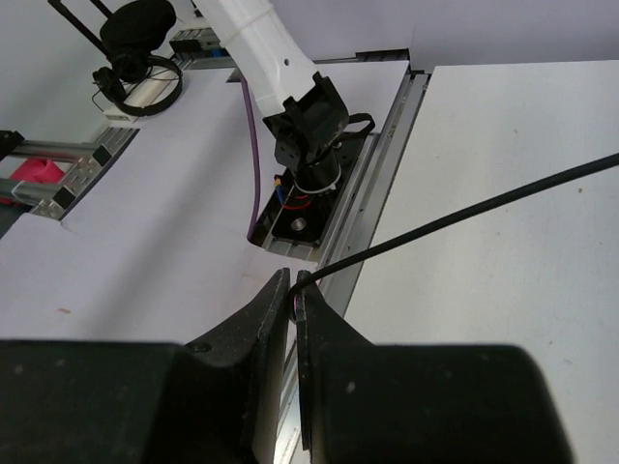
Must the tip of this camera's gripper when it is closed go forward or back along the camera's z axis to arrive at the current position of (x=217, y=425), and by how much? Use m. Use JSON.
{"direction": "back", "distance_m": 0.112}

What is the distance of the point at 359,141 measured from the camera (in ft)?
1.84

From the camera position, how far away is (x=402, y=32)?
636mm

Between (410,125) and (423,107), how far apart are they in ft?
0.12

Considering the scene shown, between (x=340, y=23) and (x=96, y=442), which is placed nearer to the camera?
(x=96, y=442)

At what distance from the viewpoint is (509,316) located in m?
0.36

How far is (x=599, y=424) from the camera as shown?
0.954 feet

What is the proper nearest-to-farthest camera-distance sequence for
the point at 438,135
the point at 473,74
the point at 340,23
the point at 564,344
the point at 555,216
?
the point at 564,344, the point at 555,216, the point at 438,135, the point at 473,74, the point at 340,23

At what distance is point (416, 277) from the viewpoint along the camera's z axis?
408 mm

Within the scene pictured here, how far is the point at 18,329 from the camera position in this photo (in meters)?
0.53

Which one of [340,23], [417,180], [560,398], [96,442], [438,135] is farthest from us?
[340,23]

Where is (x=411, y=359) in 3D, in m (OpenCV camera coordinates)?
(0.009, 0.011, 0.034)

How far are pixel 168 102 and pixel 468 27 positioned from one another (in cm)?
58.1

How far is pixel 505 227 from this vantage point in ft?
1.36

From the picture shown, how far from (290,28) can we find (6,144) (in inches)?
25.75

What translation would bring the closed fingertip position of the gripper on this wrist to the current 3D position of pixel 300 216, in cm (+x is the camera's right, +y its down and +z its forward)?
(-0.6, -4.5, 35.0)

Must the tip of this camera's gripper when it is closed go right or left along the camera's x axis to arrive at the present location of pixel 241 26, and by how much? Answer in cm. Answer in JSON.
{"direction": "left", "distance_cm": 5.9}

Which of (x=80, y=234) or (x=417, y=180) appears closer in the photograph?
(x=417, y=180)

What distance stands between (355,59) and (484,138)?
1.056 feet

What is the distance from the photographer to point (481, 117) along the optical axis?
52.5 cm

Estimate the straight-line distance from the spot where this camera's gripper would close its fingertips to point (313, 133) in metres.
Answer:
0.29

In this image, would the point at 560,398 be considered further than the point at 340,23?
No

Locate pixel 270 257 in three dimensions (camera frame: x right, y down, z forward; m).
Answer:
(-0.050, 0.025, 0.479)

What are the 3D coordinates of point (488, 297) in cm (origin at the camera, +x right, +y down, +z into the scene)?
(17.7, 5.9, 37.3)

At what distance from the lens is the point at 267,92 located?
1.294 feet

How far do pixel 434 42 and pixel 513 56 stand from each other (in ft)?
0.41

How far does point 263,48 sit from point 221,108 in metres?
0.39
